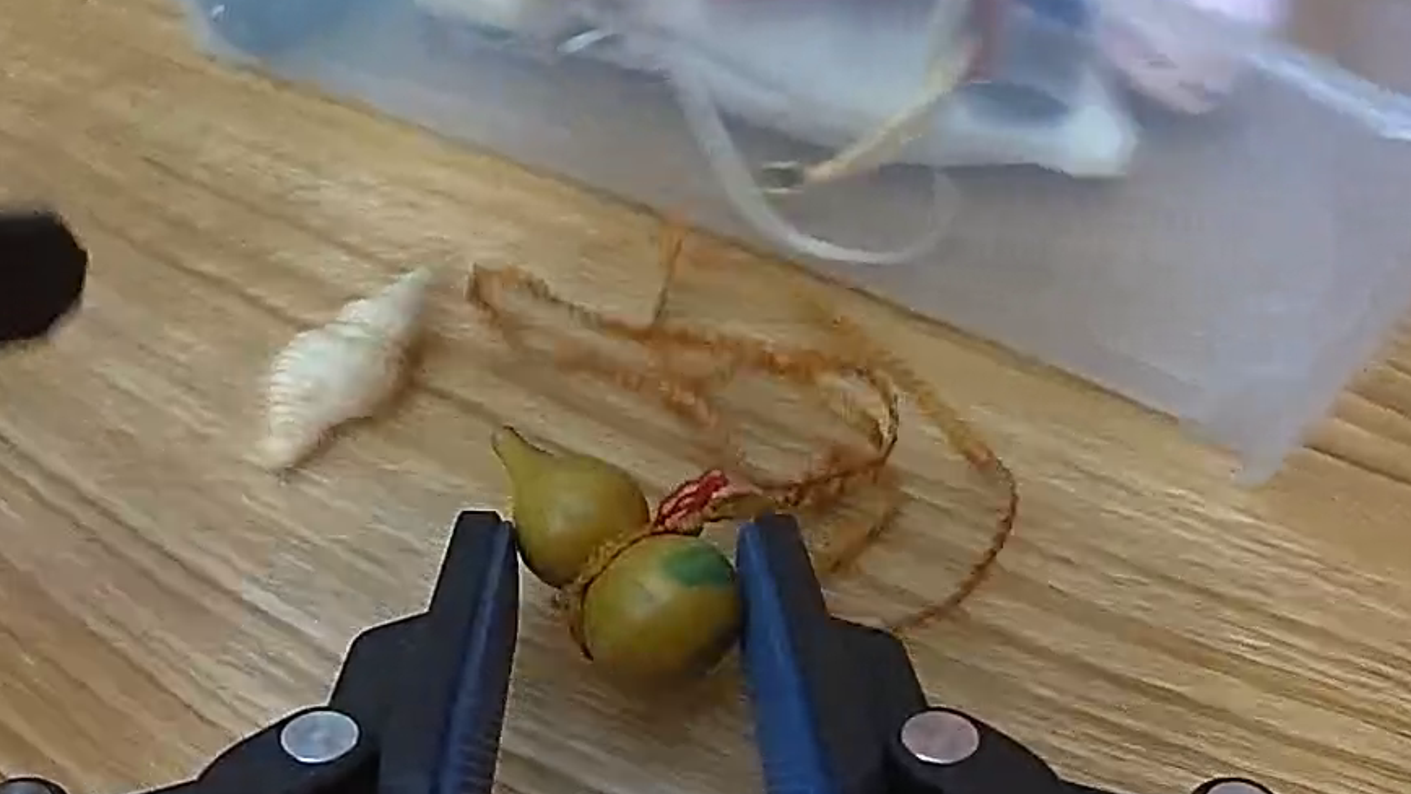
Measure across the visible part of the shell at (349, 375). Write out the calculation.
Real size ≈ 1.6 cm
Edges: (318, 328), (374, 412)
Apparent size = √((374 - 318)² + (412 - 328)²) = 101 px
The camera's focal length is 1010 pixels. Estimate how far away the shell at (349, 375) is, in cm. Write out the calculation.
Depth = focal length · real size / apparent size = 1010 · 1.6 / 101 = 16.0 cm
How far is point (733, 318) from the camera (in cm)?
17.1
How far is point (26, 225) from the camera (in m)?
0.108
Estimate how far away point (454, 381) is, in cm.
16.2
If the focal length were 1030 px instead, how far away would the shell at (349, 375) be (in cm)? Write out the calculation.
Depth = focal length · real size / apparent size = 1030 · 1.6 / 101 = 16.3 cm
